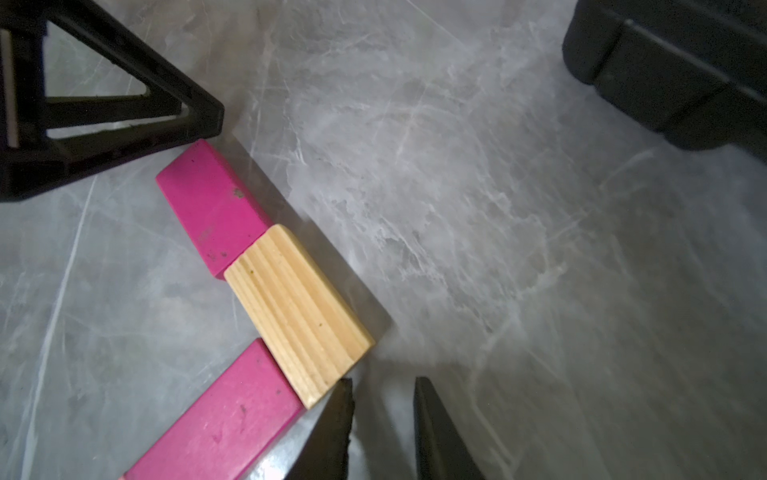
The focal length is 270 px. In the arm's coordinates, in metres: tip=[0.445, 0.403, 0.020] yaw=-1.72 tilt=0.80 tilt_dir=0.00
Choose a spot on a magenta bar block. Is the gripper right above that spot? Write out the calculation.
Magenta bar block: at (211, 203)
Spot straight below the gripper: (384, 390)
Offset right in the image ≈ -0.074 m
Offset up in the image ≈ 0.068 m
Image right, in the arm's axes = (cos(yaw), sin(yaw)) = (cos(-1.72), sin(-1.72)) = (-0.149, -0.989)
Image up, in the arm's axes = (-sin(yaw), cos(yaw)) = (0.989, -0.149)
Move = offset right × image right + offset up × image up = -0.074 × (-0.149, -0.989) + 0.068 × (0.989, -0.149) = (0.078, 0.063) m
Goal = tip + move = (0.445, 0.403) + (0.078, 0.063) = (0.523, 0.466) m
Distance to move = √(0.078² + 0.063²) = 0.100 m
Lined up (within 0.02 m)? 0.100 ≥ 0.02, so no
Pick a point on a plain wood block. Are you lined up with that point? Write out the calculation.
Plain wood block: at (299, 312)
Spot straight below the gripper: (384, 390)
Offset right in the image ≈ -0.029 m
Offset up in the image ≈ 0.025 m
Image right, in the arm's axes = (cos(yaw), sin(yaw)) = (cos(-1.72), sin(-1.72)) = (-0.149, -0.989)
Image up, in the arm's axes = (-sin(yaw), cos(yaw)) = (0.989, -0.149)
Move = offset right × image right + offset up × image up = -0.029 × (-0.149, -0.989) + 0.025 × (0.989, -0.149) = (0.029, 0.025) m
Goal = tip + move = (0.445, 0.403) + (0.029, 0.025) = (0.474, 0.428) m
Distance to move = √(0.029² + 0.025²) = 0.038 m
Lined up (within 0.02 m)? 0.038 ≥ 0.02, so no
